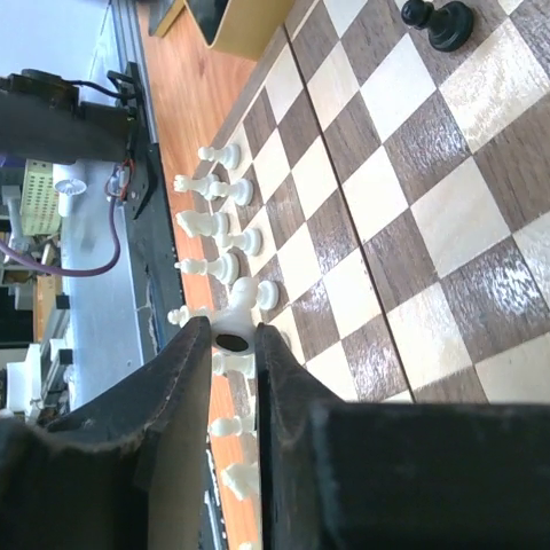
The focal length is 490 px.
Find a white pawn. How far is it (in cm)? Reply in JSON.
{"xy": [222, 268], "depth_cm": 30.0}
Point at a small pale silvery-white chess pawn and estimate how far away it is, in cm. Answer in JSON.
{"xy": [202, 224], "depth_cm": 30.8}
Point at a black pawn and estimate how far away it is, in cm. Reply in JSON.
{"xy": [448, 22], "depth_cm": 16.2}
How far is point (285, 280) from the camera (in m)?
0.255
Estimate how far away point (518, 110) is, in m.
0.147
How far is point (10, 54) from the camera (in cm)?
77.9
